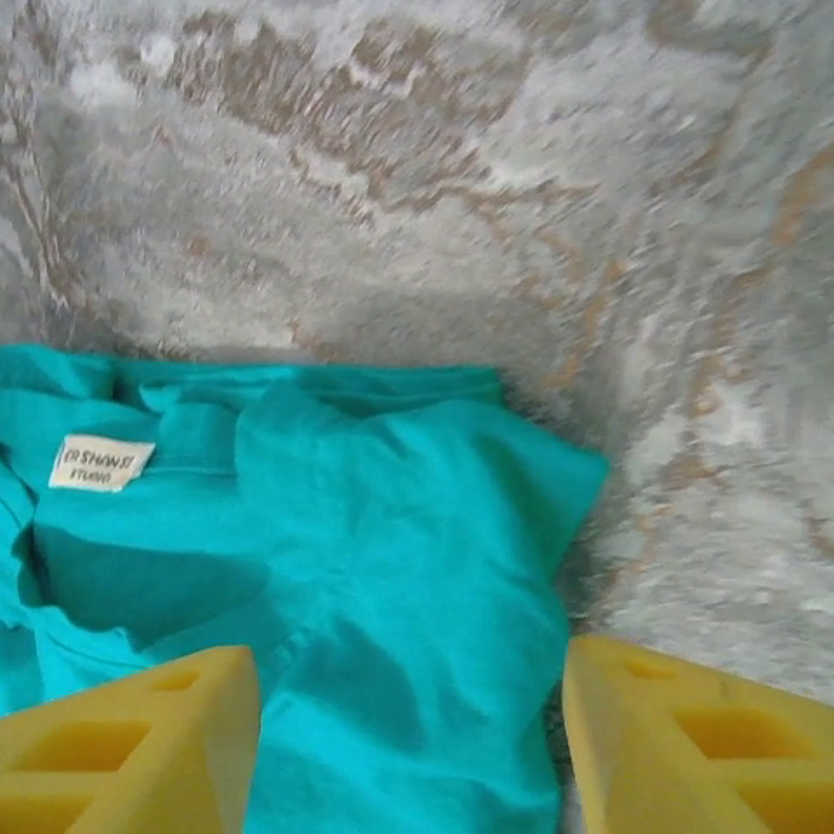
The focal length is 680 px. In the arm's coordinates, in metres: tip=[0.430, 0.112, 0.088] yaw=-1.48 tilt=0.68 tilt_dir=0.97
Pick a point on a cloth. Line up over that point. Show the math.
Cloth: at (369, 525)
Spot straight below the gripper: (553, 579)
Gap right in the picture: about -0.041 m
Gap up in the picture: about 0.009 m
Picture right, in the arm's axes = (cos(yaw), sin(yaw)) = (cos(-1.48), sin(-1.48)) = (0.091, -0.996)
Picture up, in the arm's axes = (-sin(yaw), cos(yaw)) = (0.996, 0.091)
Move = gap right * picture right + gap up * picture up = -0.041 * (0.091, -0.996) + 0.009 * (0.996, 0.091) = (0.005, 0.042) m
New position = tip + move = (0.430, 0.112) + (0.005, 0.042) = (0.435, 0.154) m
Distance to move = sqrt(0.005^2 + 0.042^2) = 0.042 m
Lined up before the move (within 0.02 m)? 0.042 >= 0.02, so no
